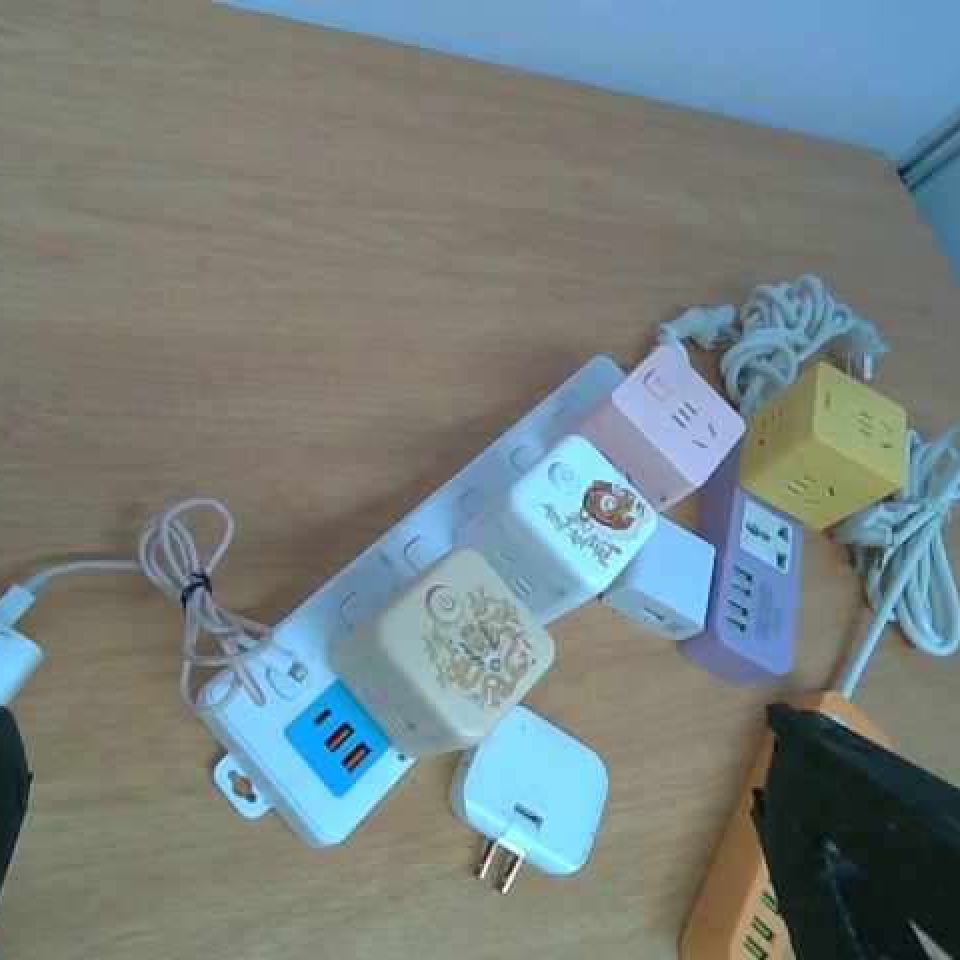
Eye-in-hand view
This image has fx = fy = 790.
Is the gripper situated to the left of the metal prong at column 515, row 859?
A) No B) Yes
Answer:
B
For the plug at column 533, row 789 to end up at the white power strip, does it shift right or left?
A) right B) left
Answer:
B
